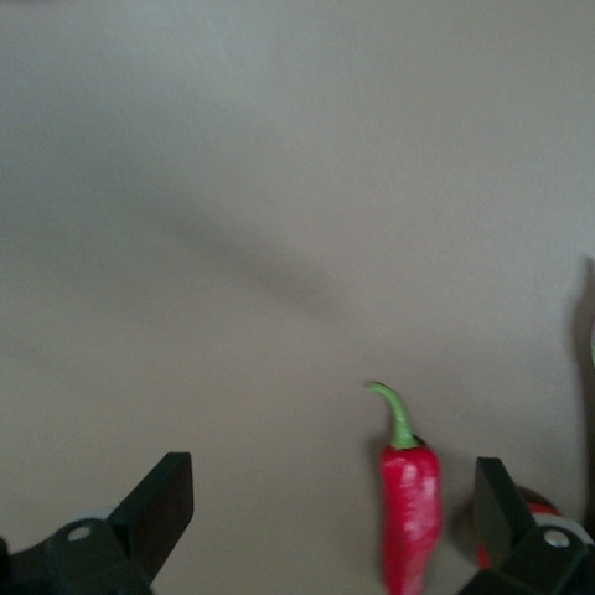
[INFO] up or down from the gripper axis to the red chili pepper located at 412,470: Down.
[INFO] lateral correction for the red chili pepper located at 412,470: Right.
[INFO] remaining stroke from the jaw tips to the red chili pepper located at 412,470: 151 millimeters.
